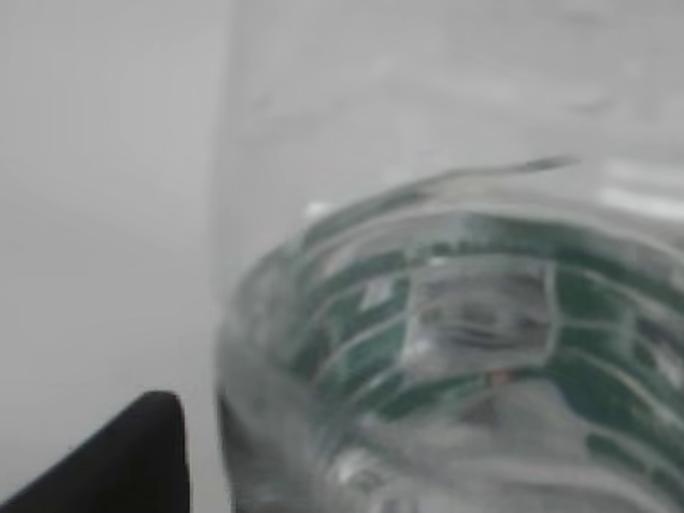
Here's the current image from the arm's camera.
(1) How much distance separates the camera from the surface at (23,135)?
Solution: approx. 319 mm
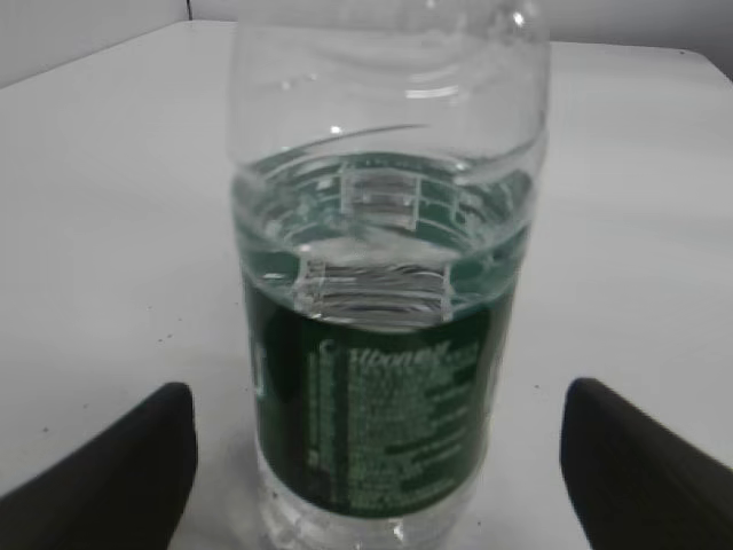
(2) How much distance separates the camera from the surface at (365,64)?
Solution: approx. 484 mm
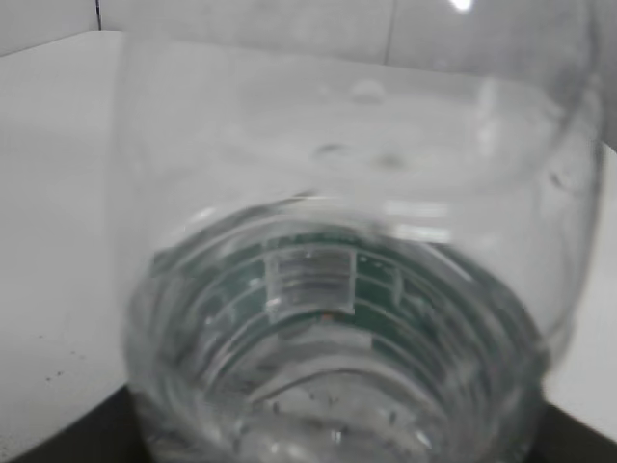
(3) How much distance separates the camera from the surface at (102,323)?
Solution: approx. 177 mm
